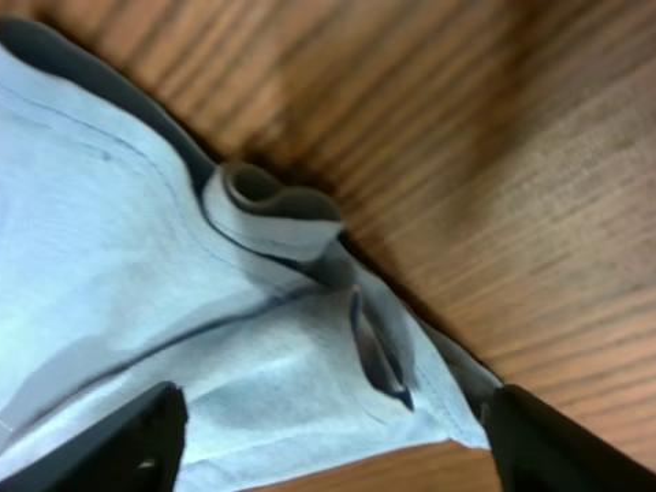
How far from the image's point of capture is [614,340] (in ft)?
0.404

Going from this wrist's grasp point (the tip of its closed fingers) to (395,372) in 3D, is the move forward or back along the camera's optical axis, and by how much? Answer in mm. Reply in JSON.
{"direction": "forward", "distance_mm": 32}

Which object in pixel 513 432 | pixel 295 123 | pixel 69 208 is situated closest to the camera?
pixel 513 432

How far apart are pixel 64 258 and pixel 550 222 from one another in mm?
140

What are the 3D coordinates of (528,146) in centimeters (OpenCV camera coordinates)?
(4.3, -2.1, 9.3)

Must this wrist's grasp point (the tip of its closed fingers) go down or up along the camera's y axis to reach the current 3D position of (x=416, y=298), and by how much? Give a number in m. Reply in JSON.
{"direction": "up", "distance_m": 0.019}

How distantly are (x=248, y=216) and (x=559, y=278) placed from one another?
0.264ft

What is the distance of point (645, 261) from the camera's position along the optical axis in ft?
0.343

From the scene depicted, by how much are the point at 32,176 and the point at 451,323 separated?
0.409 feet

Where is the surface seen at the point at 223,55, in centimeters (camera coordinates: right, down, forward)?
(-2.3, -4.1, 9.6)

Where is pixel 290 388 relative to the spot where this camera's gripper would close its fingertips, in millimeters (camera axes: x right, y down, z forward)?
(-13, 8, 38)

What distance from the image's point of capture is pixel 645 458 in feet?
0.511

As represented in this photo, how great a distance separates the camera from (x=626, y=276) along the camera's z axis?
10.8cm

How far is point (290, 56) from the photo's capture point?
93mm

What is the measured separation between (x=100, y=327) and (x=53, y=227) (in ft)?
0.143

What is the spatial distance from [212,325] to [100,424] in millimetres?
64

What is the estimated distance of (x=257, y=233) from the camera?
0.103 m

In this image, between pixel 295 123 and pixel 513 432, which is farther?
pixel 295 123

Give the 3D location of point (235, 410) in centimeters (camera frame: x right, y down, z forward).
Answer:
(-3.1, 5.5, 14.8)

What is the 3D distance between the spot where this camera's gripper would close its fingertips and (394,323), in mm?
34

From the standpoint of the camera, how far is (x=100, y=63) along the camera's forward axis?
0.333ft

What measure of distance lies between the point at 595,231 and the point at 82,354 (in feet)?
0.586

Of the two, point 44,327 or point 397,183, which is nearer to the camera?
point 397,183

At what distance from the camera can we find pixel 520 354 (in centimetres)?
13.6

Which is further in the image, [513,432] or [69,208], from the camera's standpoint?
[69,208]

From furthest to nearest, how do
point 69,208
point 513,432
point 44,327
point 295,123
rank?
point 44,327
point 69,208
point 295,123
point 513,432

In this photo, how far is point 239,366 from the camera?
0.132 m
